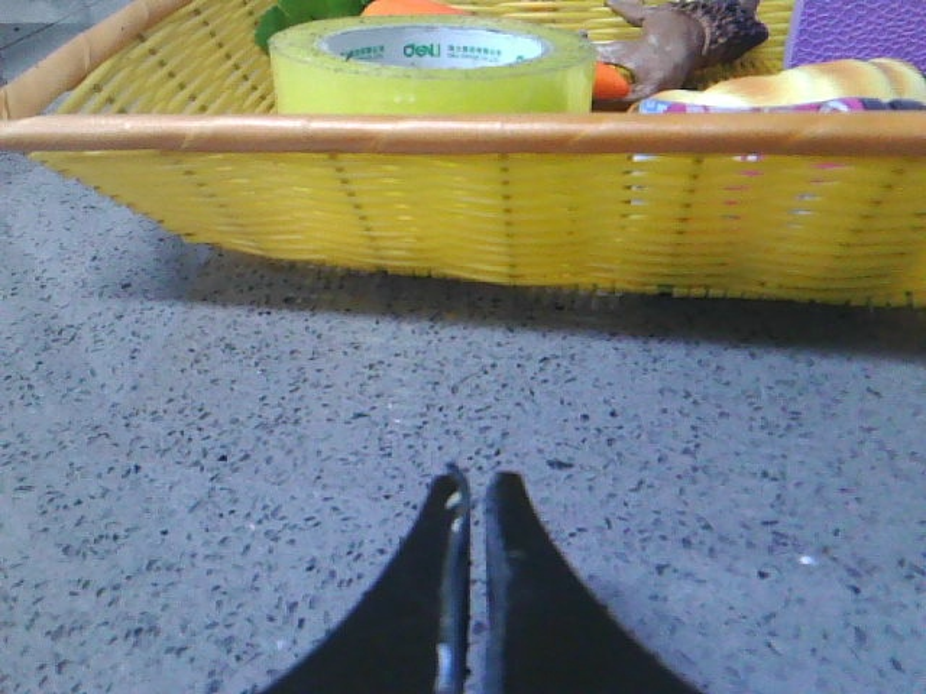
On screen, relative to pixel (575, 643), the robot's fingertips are higher.
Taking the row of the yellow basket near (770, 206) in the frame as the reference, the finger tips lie below it.
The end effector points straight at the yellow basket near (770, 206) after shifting 0.073 meters to the right and 0.039 meters up.
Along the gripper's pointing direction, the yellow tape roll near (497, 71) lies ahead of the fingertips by 0.125 meters.
